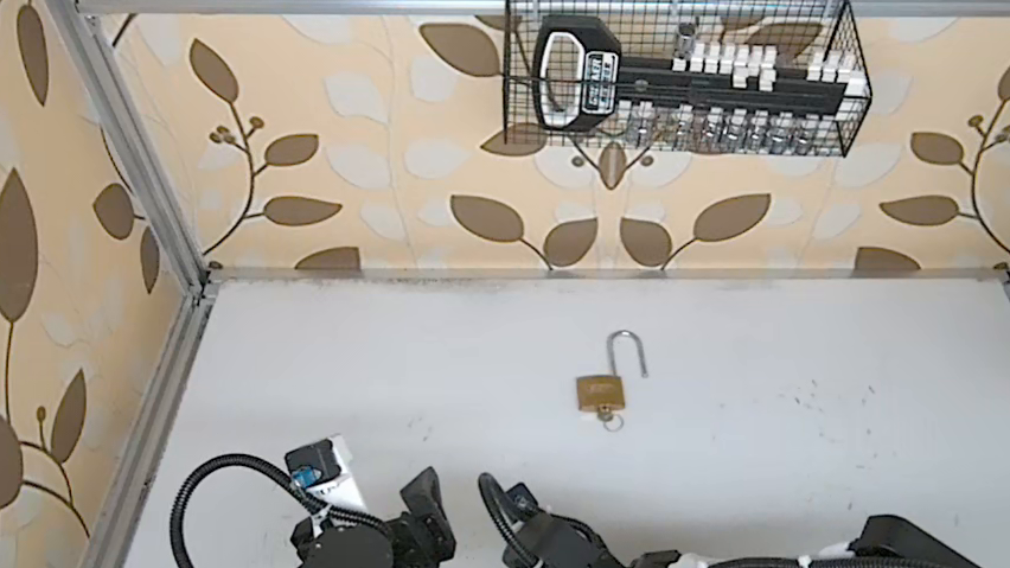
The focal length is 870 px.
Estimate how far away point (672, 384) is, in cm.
110.3
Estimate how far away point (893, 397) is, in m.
1.097
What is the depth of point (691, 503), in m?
0.997
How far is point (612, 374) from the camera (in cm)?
111.4
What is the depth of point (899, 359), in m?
1.127
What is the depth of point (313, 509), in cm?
64.8
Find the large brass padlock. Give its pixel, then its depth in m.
(595, 389), 1.084 m
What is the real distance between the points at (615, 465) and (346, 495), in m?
0.429
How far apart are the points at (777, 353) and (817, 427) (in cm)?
11.5
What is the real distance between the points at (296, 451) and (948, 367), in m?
0.837
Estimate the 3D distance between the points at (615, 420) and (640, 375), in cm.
8.0
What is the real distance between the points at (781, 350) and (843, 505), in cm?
23.1
